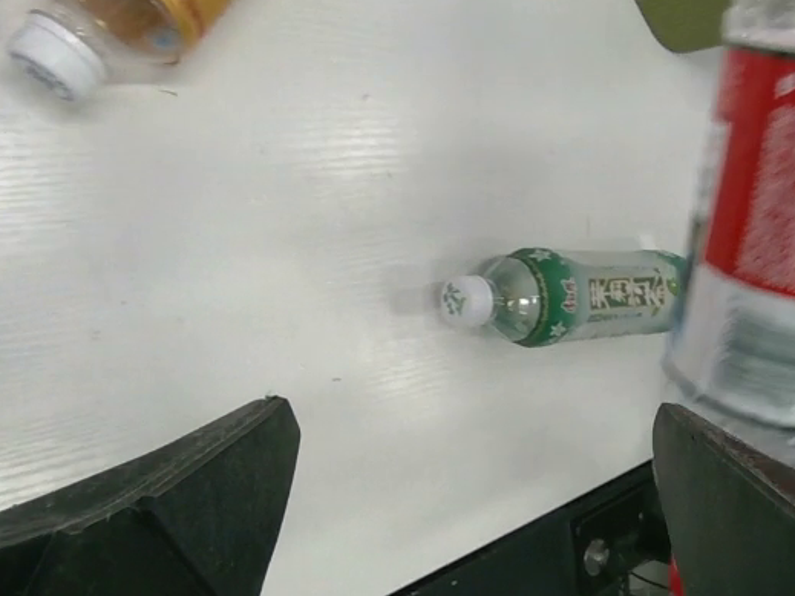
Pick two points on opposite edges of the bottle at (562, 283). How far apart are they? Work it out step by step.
Real span ≈ 5.7 cm
Opposite edges: (562, 252), (562, 340)
Apparent span = 340 − 252 = 88 px
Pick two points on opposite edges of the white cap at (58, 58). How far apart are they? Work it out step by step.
Real span ≈ 2.2 cm
Opposite edges: (41, 81), (75, 36)
Apparent span = √((75 − 41)² + (81 − 36)²) = 56 px
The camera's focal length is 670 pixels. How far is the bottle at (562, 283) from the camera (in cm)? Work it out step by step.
Depth = focal length × real span ÷ apparent span = 670 × 5.7 ÷ 88 = 43.4 cm
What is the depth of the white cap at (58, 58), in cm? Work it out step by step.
Depth = focal length × real span ÷ apparent span = 670 × 2.2 ÷ 56 = 26.3 cm
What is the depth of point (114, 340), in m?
0.308
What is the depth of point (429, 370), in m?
0.430
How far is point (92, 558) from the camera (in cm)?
7.5
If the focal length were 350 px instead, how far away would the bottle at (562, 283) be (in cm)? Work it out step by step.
Depth = focal length × real span ÷ apparent span = 350 × 5.7 ÷ 88 = 22.7 cm
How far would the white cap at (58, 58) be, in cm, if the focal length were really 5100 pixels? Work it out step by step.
Depth = focal length × real span ÷ apparent span = 5100 × 2.2 ÷ 56 = 200.4 cm
